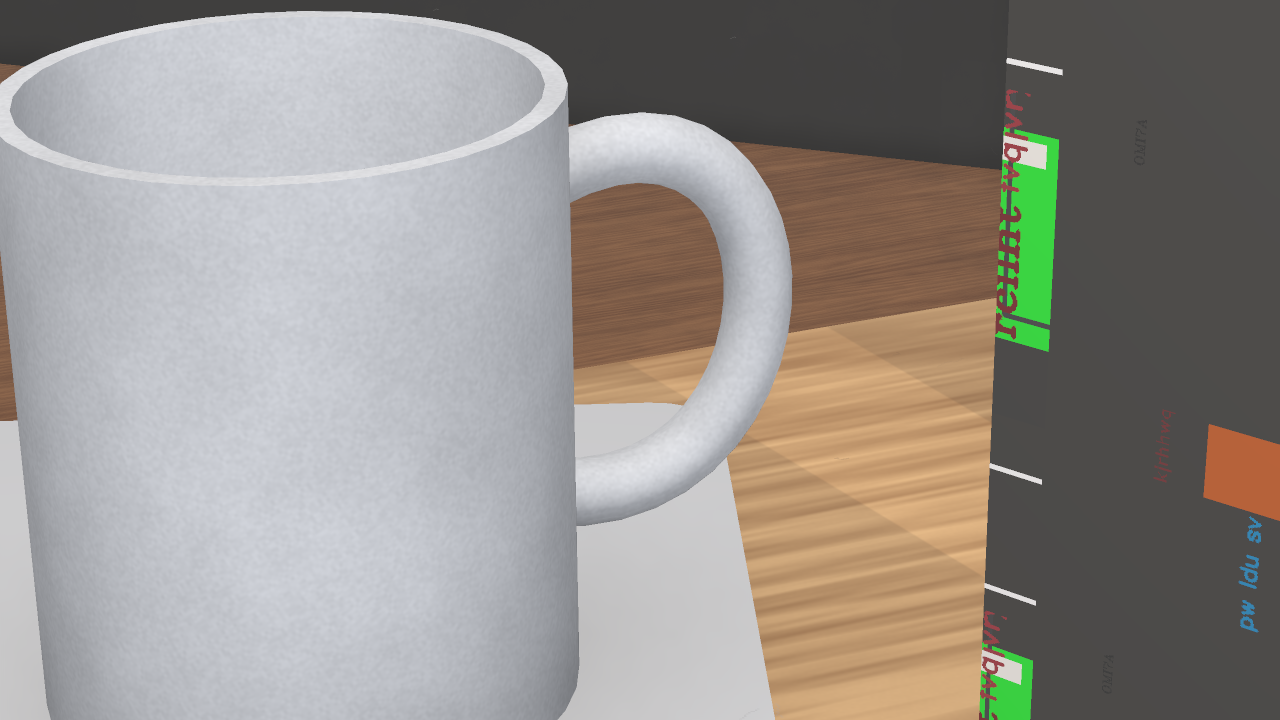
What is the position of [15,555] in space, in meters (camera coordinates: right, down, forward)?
(-0.097, 0.030, 0.445)

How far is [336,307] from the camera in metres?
0.349

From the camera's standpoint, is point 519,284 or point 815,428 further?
point 815,428

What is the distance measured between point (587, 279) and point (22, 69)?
7.285 feet

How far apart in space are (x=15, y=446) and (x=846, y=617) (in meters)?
0.150

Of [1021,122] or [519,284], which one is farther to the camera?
[519,284]

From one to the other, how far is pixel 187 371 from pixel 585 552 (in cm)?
10.8

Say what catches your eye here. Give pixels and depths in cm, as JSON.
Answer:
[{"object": "mug", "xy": [333, 363], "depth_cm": 35.1}]

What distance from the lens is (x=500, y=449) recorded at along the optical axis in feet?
1.212

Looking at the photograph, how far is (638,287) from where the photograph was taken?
2.586m

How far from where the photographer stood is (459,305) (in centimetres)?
35.7

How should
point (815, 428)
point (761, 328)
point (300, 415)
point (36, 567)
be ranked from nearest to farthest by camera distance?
point (300, 415), point (36, 567), point (761, 328), point (815, 428)

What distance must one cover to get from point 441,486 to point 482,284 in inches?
1.05

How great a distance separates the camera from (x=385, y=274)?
13.76 inches

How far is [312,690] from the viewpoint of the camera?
0.368 meters

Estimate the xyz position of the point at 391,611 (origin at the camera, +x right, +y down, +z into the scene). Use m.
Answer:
(-0.032, 0.032, 0.367)

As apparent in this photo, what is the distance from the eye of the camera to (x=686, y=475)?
0.417m

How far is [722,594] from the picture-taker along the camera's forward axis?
431mm
